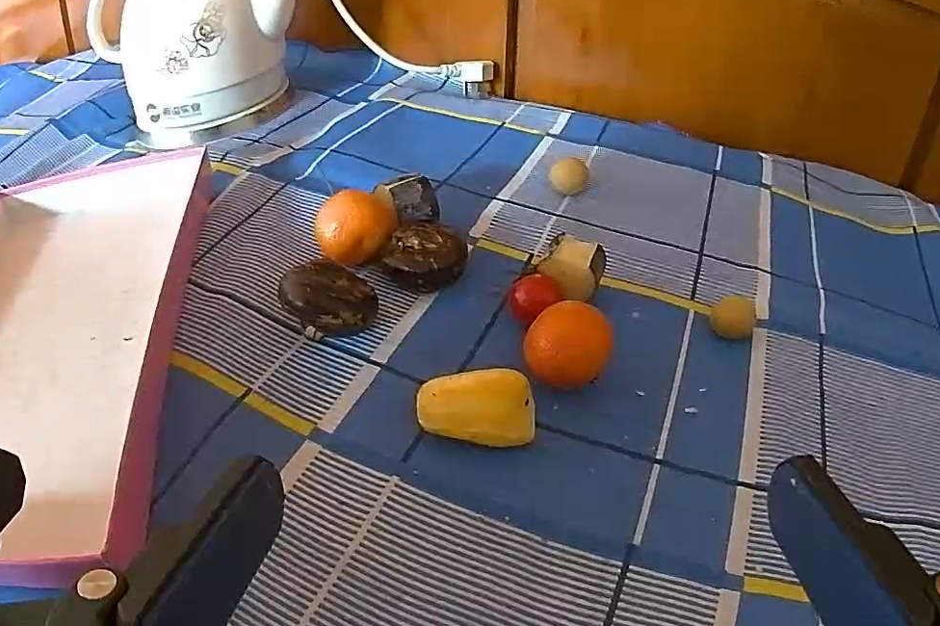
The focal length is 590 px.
If the camera image is displayed rotated a half-turn, which side, left or right, would the red tomato located at (x=534, y=290) be on relative to the white electric kettle?
Answer: left
If the camera image were flipped horizontally, on which side of the white electric kettle would the yellow fruit located at (x=480, y=407) appear, right or left?
Answer: left
If each half of the frame held a separate inventory, which half's inventory, right or left, would contain the pink-rimmed white tray located at (x=36, y=347)?
Answer: left
If a banner gradually covered the image from the top down, which of the yellow fruit located at (x=480, y=407) or the white electric kettle would be hidden first?
Answer: the white electric kettle
